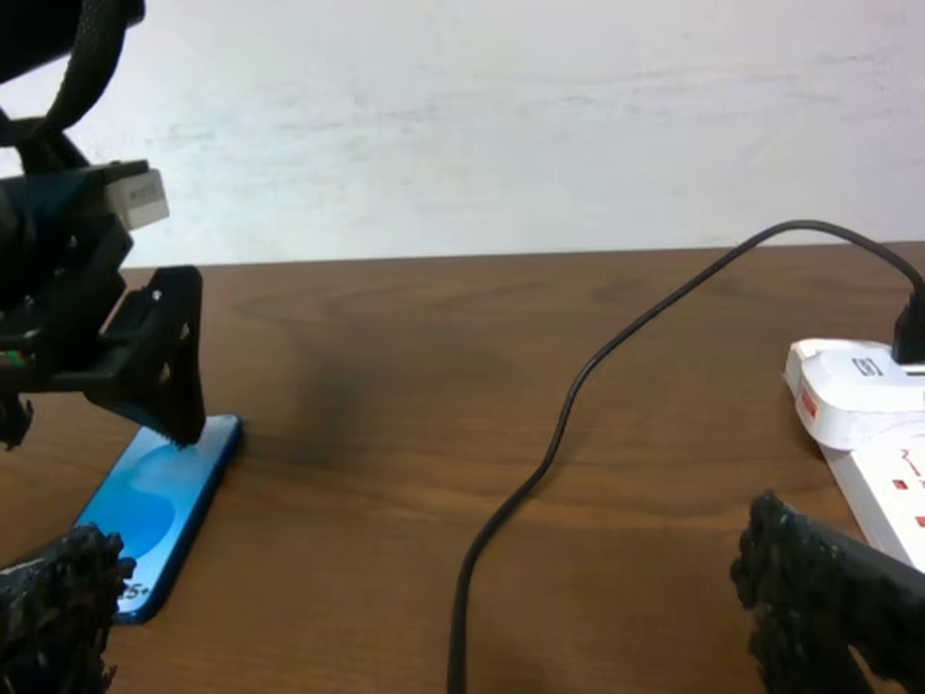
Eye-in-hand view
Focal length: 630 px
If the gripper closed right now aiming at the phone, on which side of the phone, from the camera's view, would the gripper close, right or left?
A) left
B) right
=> B
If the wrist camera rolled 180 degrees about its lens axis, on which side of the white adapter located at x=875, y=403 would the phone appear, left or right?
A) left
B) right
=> B
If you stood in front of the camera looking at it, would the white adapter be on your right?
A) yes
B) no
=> B
